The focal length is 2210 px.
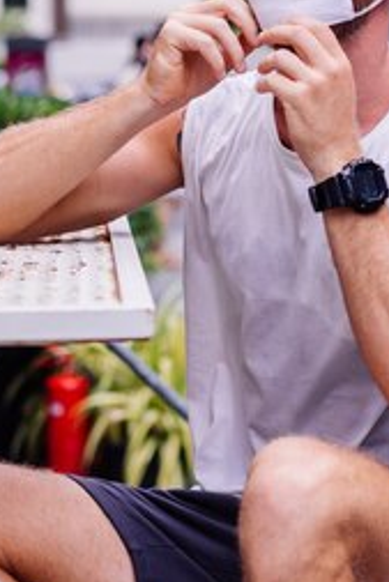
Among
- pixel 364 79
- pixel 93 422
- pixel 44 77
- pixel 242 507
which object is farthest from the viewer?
pixel 44 77

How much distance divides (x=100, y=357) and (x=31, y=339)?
447cm

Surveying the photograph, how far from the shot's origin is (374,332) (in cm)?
279

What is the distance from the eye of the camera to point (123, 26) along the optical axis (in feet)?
241

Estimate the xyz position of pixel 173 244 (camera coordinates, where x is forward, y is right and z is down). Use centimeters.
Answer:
(1596, -15, -33)

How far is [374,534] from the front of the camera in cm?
272

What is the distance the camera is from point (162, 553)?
300 cm

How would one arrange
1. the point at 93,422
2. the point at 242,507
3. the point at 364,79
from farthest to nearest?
the point at 93,422, the point at 364,79, the point at 242,507

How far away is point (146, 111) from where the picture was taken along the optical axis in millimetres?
3128

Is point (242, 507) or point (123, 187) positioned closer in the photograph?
point (242, 507)

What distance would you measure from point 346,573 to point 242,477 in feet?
2.04

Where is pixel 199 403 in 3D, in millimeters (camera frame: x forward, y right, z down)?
(3341, 7, 171)

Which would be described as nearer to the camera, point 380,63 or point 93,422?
point 380,63

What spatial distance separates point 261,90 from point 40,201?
53cm

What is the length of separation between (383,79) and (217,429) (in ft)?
1.88

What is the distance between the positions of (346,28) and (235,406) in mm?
584

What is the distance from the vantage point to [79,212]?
11.1 ft

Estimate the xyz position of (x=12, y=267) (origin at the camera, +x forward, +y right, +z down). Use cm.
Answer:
(294, -24, -3)

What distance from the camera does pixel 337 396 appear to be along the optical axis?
10.3ft

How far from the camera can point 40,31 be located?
67.9 m

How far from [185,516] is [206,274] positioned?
1.36 ft

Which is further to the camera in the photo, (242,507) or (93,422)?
(93,422)

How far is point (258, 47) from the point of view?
308 centimetres
